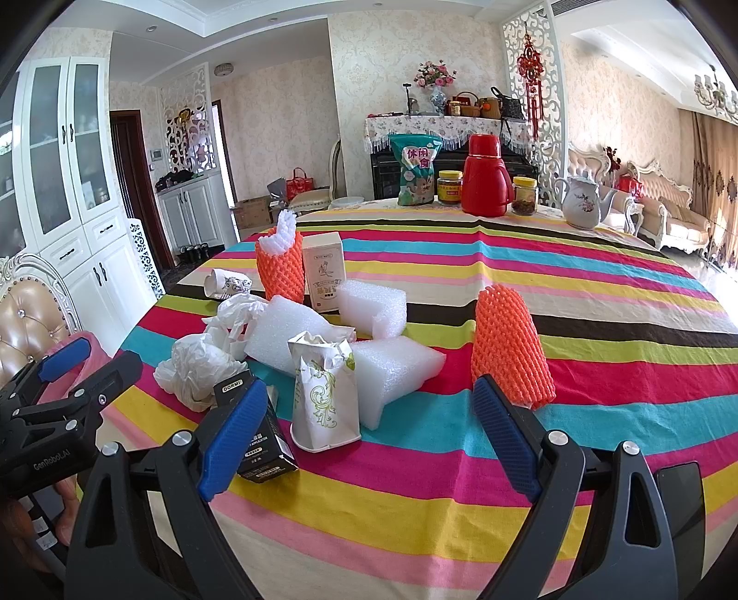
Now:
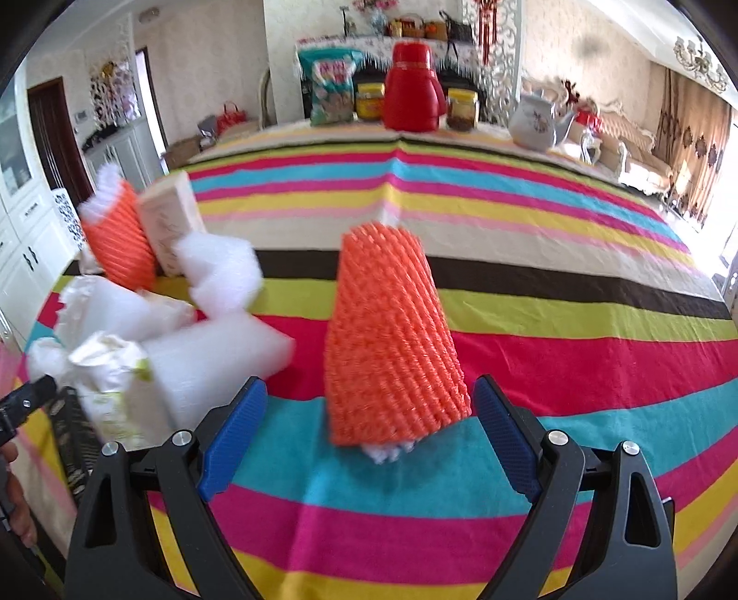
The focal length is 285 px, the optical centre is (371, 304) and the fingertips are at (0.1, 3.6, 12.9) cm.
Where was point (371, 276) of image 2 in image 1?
[499, 316]
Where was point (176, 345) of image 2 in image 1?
[374, 349]
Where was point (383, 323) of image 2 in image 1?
[508, 345]
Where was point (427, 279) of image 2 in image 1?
[529, 319]
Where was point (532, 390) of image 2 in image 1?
[589, 391]
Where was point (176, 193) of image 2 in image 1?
[341, 248]
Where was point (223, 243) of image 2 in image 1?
[385, 290]
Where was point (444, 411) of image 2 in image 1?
[544, 397]
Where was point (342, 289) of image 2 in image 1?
[479, 325]
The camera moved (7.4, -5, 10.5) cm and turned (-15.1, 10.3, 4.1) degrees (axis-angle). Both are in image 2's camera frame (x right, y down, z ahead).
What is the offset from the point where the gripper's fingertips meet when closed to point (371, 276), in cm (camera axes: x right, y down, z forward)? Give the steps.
In image 1: (499, 316)
Lens distortion: too large to triangulate
Depth ≈ 15.5 cm
Right of the camera = (x − centre x) × depth / focal length = (371 − 371) × 15.5 / 285 = 0.0 cm
Down from the camera = (y − centre y) × depth / focal length = (276 − 304) × 15.5 / 285 = -1.5 cm
Offset = (right, down, depth) − fingertips = (0.0, -1.5, 15.5) − (0.1, 3.6, 12.9) = (-0.1, -5.1, 2.6) cm
Between the fingers? no
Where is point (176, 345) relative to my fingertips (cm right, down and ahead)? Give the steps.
In image 1: (374, 349)
Lens distortion: too large to triangulate
Depth ≈ 13.6 cm
Right of the camera ≈ -11.3 cm
Down from the camera ≈ 2.4 cm
Offset = (right, down, depth) − fingertips = (-11.3, 2.4, 13.6) − (0.1, 3.6, 12.9) = (-11.4, -1.2, 0.7) cm
Between the fingers? no
